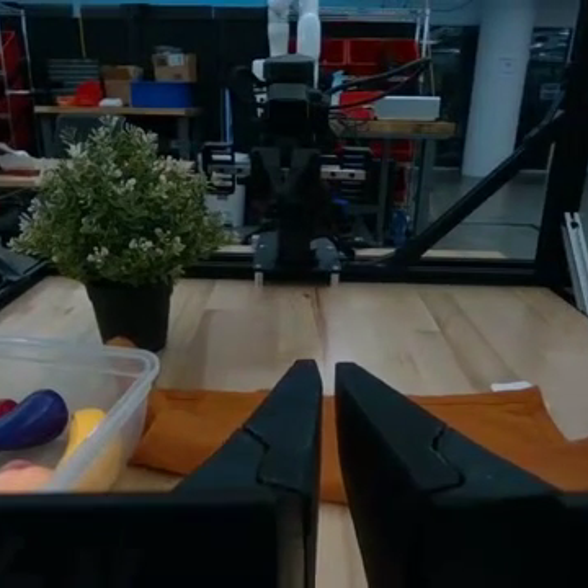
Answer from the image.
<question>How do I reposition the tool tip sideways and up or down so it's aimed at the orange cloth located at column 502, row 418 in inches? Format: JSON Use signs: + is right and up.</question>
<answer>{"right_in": 7, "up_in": -7}</answer>
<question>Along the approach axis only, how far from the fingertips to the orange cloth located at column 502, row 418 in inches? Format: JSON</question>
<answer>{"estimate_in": 11}</answer>
